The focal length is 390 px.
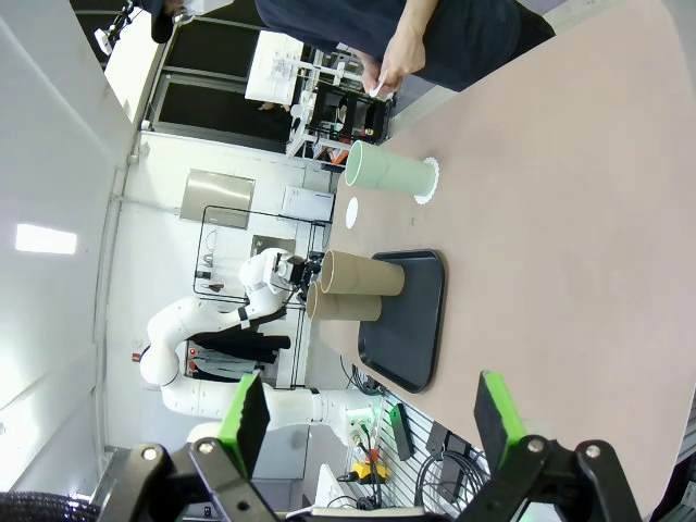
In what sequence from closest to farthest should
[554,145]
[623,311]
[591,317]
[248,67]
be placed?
[623,311] → [591,317] → [554,145] → [248,67]

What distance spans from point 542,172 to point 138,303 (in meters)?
4.596

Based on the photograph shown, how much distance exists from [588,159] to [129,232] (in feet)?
15.367

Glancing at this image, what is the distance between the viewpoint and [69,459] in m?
3.010

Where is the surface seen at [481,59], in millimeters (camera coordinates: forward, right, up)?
(773, 305, 498)

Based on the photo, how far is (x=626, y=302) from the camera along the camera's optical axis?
0.327 m

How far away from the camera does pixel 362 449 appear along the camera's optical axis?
3.558 feet

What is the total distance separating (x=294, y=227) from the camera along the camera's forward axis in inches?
184.02

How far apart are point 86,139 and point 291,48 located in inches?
79.79

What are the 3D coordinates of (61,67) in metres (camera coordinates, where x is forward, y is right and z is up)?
(1.958, -2.077, 1.484)

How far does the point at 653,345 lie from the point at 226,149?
4767 millimetres

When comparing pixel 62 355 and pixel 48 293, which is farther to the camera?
pixel 62 355

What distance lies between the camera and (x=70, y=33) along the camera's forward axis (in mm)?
1876

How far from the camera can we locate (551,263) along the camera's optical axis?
1.427 ft

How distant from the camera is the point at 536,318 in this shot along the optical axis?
1.476 ft

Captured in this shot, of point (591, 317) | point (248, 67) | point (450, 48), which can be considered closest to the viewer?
point (591, 317)

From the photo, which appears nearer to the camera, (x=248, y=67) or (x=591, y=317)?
(x=591, y=317)

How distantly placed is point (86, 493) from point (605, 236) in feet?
17.352

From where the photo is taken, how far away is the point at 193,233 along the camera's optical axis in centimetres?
429.9

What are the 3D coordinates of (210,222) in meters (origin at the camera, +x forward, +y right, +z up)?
(4.354, -1.634, 0.605)

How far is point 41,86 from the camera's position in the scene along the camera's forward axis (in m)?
1.805

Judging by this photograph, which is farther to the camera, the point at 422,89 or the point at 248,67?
the point at 248,67

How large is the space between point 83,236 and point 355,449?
342.2 cm
